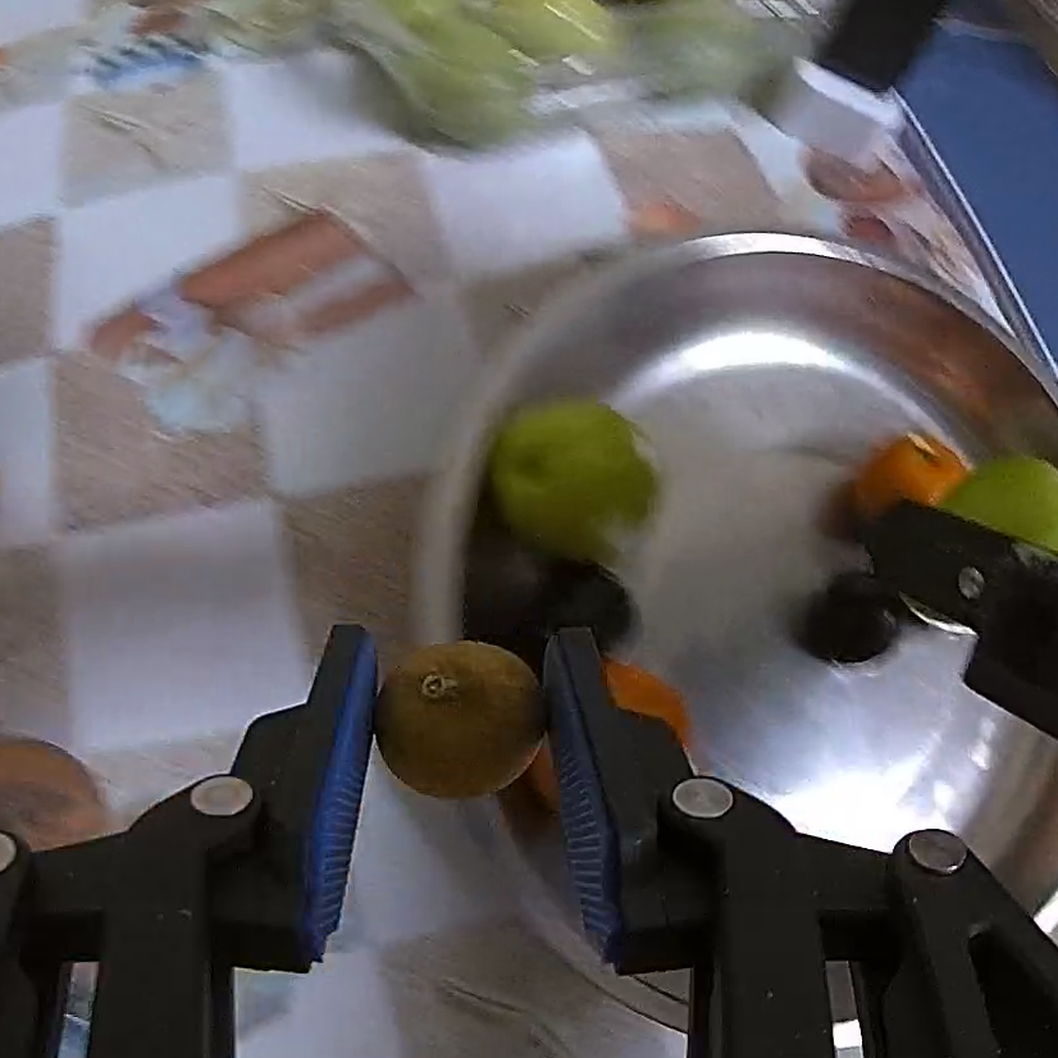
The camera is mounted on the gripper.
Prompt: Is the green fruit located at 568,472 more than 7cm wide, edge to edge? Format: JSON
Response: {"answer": false}

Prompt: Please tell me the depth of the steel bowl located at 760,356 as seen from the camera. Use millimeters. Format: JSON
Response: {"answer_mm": 237}

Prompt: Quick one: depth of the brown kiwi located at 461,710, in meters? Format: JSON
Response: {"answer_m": 0.109}

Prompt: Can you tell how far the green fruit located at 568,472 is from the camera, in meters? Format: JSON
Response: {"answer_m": 0.175}

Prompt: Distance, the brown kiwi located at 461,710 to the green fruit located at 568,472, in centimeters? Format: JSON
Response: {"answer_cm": 7.8}

